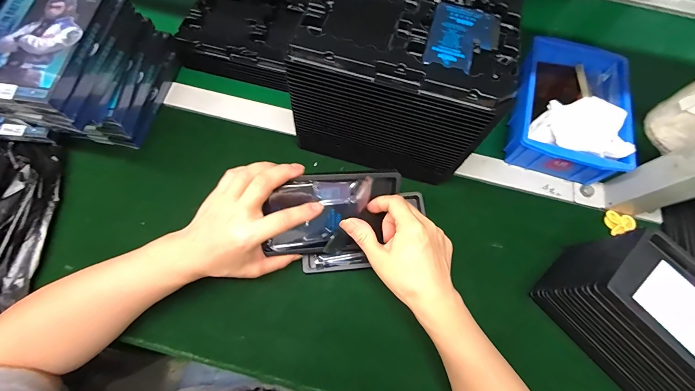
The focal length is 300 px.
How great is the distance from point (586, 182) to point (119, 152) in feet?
2.147

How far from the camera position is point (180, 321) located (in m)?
0.335

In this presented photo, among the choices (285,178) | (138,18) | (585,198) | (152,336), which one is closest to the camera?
(285,178)

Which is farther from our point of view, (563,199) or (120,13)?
(563,199)

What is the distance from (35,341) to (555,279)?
537mm

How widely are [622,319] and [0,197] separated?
0.703 m

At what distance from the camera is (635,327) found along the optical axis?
0.892 ft

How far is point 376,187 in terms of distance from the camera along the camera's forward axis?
347 mm

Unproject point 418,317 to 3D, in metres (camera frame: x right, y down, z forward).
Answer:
(0.067, 0.115, 0.279)

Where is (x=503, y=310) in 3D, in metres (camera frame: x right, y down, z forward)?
(0.182, 0.134, 0.345)

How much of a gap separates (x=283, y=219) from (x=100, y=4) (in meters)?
0.319

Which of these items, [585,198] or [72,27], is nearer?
[72,27]

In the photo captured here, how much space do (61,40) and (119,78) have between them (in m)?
0.061

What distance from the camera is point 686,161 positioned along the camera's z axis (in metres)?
0.320

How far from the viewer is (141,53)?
0.394m

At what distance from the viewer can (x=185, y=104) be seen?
45.1cm

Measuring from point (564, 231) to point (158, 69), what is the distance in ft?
1.993

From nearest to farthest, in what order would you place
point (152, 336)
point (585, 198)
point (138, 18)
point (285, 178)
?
point (285, 178) → point (152, 336) → point (138, 18) → point (585, 198)

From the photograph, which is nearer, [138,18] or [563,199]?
[138,18]

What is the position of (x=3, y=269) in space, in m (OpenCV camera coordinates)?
(-0.395, 0.085, 0.341)

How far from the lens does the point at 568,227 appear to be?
0.398m

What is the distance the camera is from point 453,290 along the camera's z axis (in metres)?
0.290

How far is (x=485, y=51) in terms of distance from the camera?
29.2 centimetres
